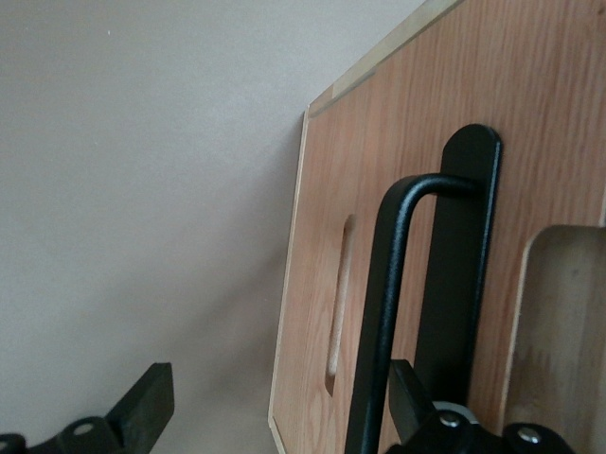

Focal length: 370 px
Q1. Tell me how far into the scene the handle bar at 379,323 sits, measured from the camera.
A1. approximately 13.0 cm

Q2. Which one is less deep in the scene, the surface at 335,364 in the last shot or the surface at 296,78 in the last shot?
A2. the surface at 335,364 in the last shot

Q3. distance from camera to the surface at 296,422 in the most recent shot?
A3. approximately 29.7 cm

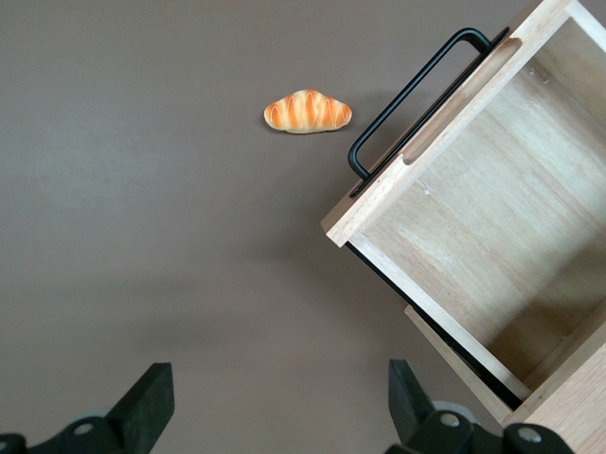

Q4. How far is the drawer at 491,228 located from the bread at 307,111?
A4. approximately 31.8 cm

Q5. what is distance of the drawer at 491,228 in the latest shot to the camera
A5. approximately 40.2 cm

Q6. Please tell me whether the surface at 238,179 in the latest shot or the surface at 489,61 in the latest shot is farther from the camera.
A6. the surface at 238,179 in the latest shot

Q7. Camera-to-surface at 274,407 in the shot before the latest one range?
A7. approximately 36.7 cm

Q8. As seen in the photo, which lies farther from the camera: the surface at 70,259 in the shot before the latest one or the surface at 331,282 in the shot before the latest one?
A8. the surface at 70,259 in the shot before the latest one

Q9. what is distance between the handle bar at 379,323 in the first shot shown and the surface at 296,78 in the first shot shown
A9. approximately 30.4 cm

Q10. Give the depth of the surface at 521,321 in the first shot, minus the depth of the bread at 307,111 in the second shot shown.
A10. -45.3 cm

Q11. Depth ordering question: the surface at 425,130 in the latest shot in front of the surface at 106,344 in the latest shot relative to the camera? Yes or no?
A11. yes

